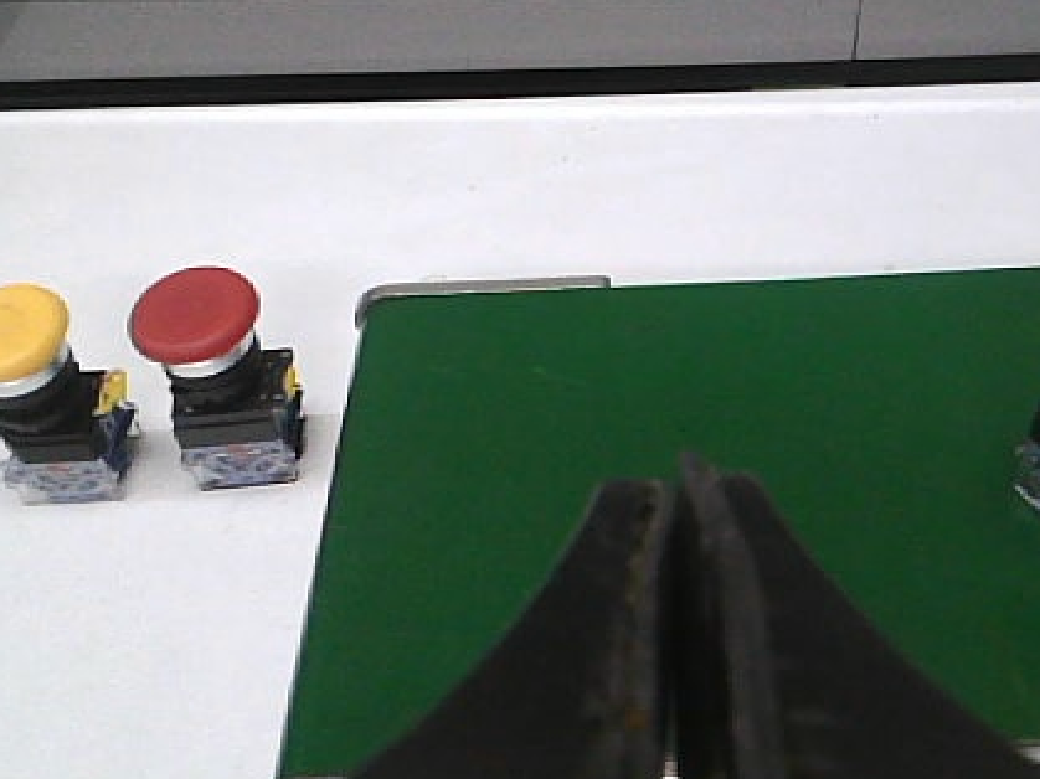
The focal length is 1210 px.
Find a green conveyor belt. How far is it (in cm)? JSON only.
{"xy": [877, 395], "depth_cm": 35.1}
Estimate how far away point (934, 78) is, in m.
0.569
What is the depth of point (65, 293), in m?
0.483
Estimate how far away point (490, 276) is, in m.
0.483
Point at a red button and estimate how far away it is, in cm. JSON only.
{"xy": [194, 313], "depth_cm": 37.4}
